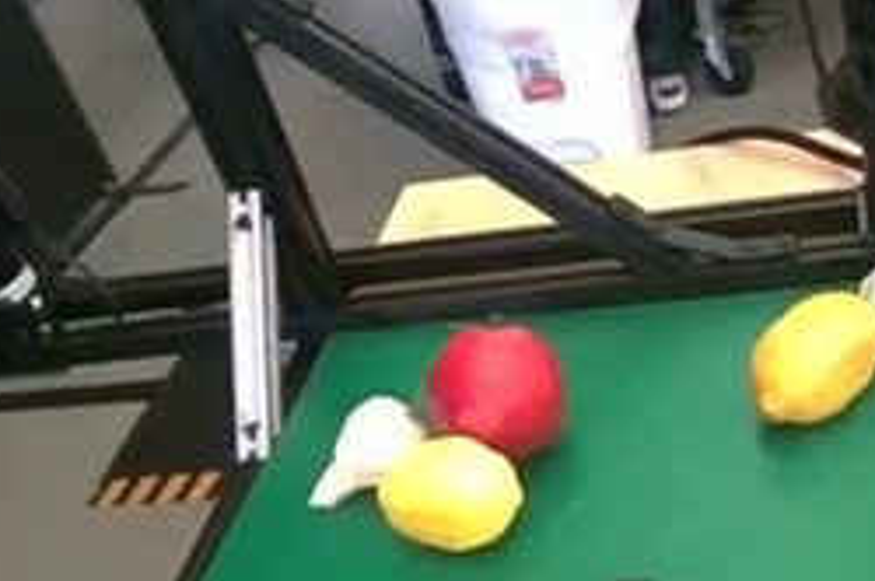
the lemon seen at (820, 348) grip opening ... 2 inches
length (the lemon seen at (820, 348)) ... 3 inches
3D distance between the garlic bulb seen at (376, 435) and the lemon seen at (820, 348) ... 9 inches
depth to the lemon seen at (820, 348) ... 21 inches
